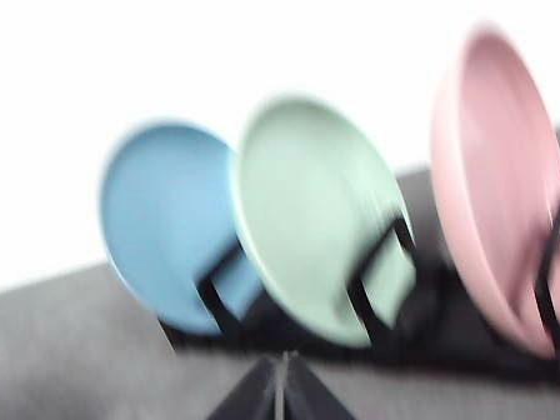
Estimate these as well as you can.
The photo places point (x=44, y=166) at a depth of 81.2 centimetres.
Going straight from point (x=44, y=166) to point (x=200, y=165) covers 35.2 centimetres.
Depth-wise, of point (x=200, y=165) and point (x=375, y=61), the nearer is point (x=200, y=165).
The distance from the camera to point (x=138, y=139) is 52.0 centimetres.
